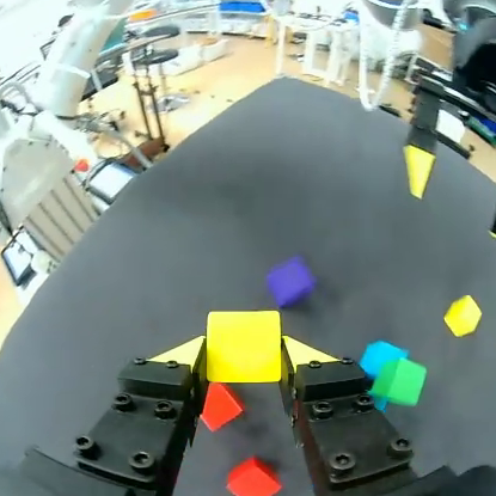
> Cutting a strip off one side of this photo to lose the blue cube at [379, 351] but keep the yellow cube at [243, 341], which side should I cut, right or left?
right
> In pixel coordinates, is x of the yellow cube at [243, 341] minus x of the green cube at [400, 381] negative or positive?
negative
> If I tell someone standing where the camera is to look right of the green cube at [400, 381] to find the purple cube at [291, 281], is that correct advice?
no
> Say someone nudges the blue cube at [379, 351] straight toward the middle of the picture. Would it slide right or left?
left
